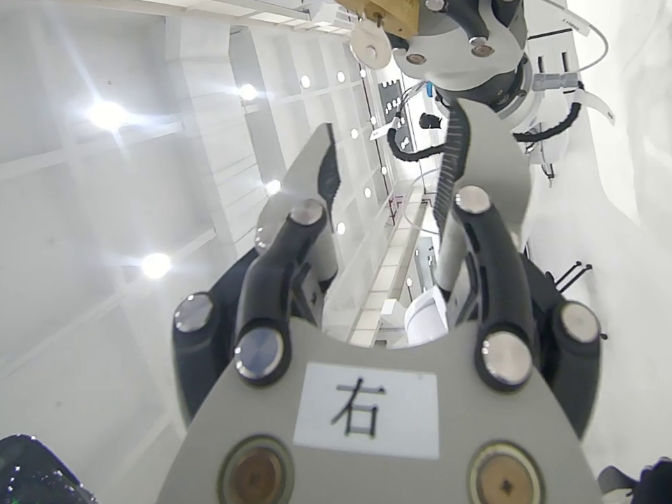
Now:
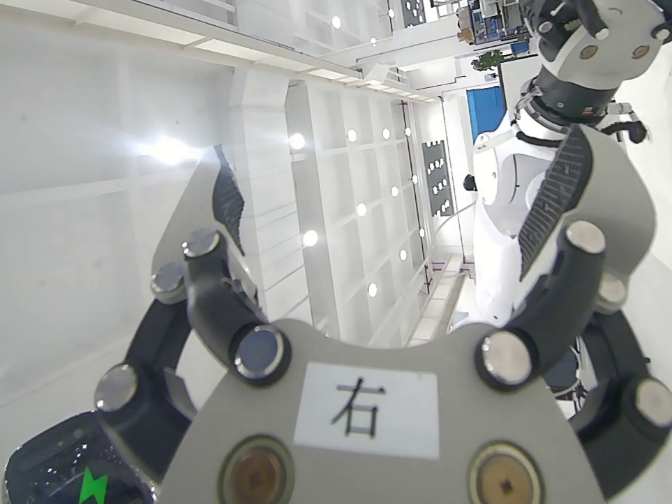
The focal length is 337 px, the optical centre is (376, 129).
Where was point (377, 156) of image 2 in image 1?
[333, 100]
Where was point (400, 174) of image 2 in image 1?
[359, 117]
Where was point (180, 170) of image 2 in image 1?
[121, 135]
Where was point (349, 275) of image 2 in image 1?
hidden
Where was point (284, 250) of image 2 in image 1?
[249, 202]
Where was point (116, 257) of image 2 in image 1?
[68, 234]
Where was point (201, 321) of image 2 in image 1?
on the gripper
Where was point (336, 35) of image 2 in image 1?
out of view
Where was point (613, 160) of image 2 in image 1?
moved
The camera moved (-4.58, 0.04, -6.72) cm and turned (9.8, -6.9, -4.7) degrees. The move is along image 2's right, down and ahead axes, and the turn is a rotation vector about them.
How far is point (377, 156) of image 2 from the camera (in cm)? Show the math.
In image 1: (333, 100)
Lens distortion: small
With the camera's turn undone = (333, 100) rotated by (-9.8, 6.9, 4.7) degrees = (374, 156)
Parallax in x = 374 − 377 = -3 px, too small to triangulate
Estimated depth ≈ 666.5 cm
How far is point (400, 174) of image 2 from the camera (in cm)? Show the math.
In image 1: (359, 117)
Lens distortion: small
With the camera's turn undone = (359, 117) rotated by (-9.8, 6.9, 4.7) degrees = (398, 175)
Parallax in x = 398 − 400 = -2 px, too small to triangulate
Estimated depth ≈ 728.1 cm
